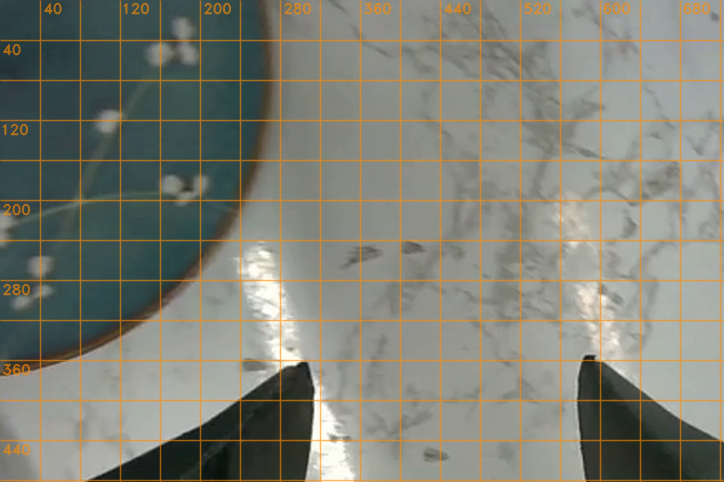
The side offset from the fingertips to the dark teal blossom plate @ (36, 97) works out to 145 millimetres to the left.
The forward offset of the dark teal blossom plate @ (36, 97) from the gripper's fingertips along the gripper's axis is 128 millimetres.
